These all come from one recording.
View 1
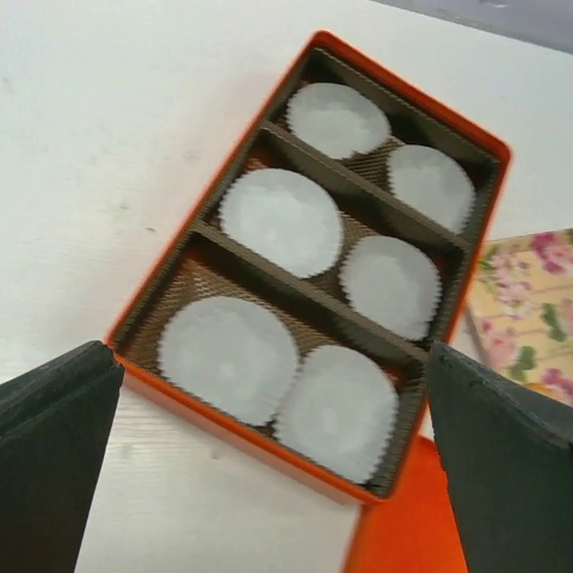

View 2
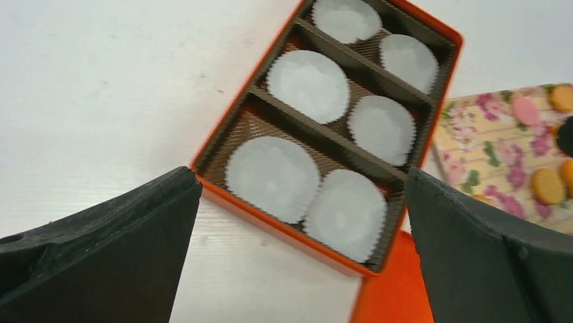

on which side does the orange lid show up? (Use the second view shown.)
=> right
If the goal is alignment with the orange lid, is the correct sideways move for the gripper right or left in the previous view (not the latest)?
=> right
